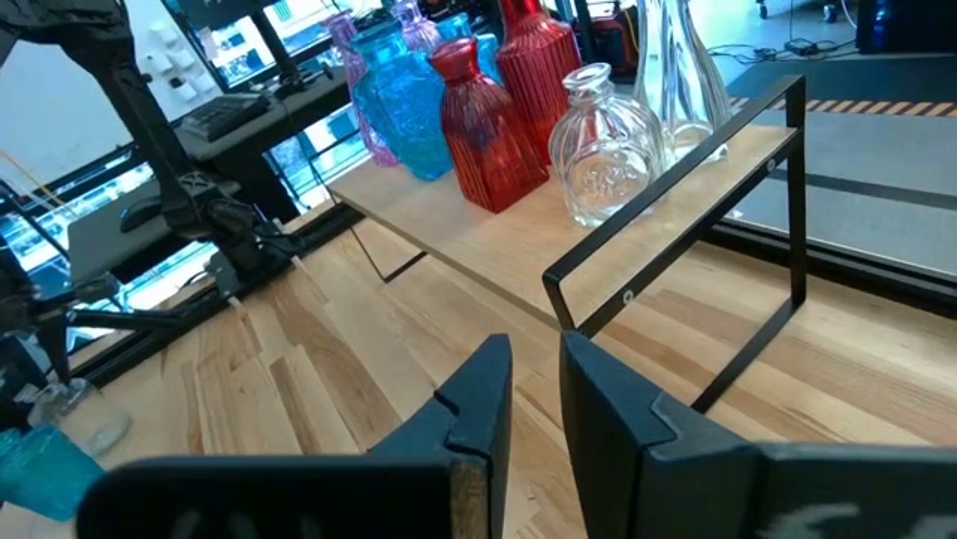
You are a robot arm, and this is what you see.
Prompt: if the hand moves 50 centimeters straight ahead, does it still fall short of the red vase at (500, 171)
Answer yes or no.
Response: No

